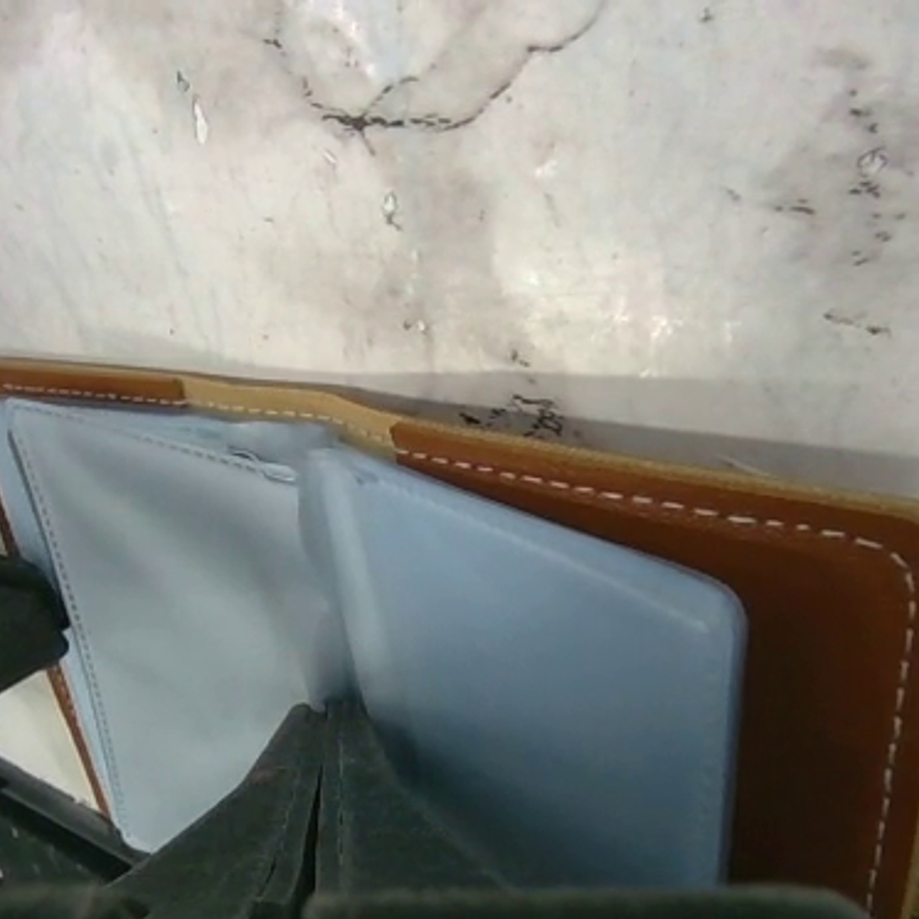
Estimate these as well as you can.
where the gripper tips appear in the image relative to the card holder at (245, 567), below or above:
below
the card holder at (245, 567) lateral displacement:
left 0.012 meters
